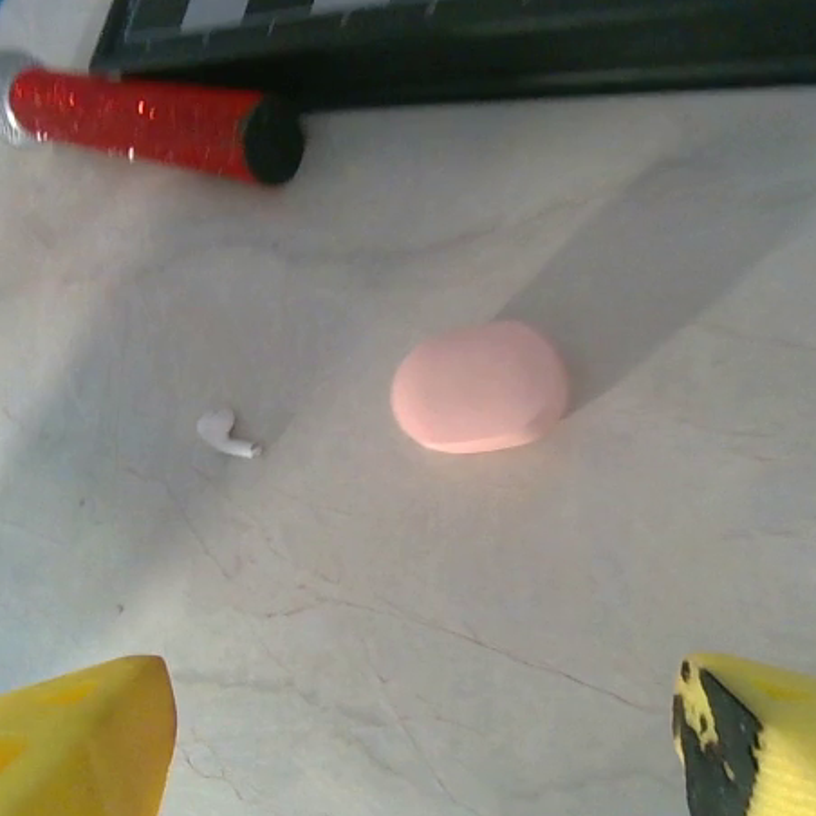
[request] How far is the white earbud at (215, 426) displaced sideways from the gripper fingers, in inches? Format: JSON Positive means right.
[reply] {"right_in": -3.5}
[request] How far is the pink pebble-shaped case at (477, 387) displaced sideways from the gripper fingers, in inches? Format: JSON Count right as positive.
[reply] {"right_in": 0.8}
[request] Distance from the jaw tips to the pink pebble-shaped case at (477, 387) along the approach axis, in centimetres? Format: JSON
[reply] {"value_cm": 14.8}
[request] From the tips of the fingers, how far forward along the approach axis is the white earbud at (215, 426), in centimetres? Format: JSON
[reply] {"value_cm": 21.1}
